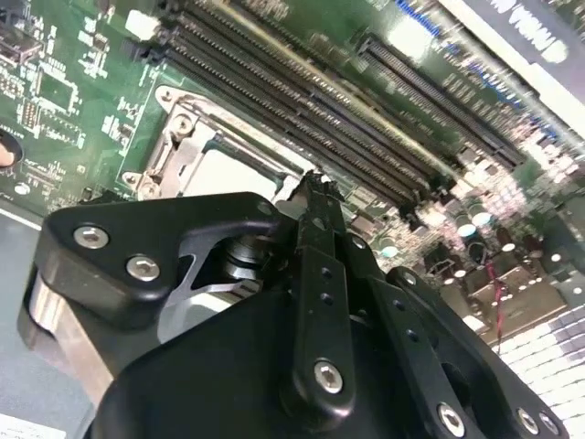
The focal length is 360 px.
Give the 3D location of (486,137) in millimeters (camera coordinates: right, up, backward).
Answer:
(83, 34, -152)

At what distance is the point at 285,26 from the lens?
141mm

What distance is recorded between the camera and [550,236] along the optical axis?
0.19m

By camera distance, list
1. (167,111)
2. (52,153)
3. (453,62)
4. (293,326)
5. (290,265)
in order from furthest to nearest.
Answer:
(52,153)
(167,111)
(453,62)
(290,265)
(293,326)

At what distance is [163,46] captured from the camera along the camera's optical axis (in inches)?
5.63

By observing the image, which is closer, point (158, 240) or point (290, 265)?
point (158, 240)

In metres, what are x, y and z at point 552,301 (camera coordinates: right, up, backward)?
(0.132, -0.042, -0.180)

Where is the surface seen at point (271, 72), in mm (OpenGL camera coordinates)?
(-8, 60, -150)

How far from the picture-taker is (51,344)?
0.08 meters

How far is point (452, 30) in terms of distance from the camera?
0.08 m

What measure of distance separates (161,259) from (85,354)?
0.071 ft

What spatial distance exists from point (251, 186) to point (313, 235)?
0.08m

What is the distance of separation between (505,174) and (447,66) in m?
0.06

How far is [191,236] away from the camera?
0.09 meters

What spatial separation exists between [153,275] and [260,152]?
114mm

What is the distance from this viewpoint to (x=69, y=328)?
0.224 feet

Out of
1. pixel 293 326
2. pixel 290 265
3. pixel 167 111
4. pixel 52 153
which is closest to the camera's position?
pixel 293 326

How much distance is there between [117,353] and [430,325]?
0.08 m

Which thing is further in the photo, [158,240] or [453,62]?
[453,62]

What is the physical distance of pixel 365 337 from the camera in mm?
85

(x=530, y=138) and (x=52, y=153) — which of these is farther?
(x=52, y=153)

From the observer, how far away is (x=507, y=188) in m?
0.18

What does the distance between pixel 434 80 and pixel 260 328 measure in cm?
12.7
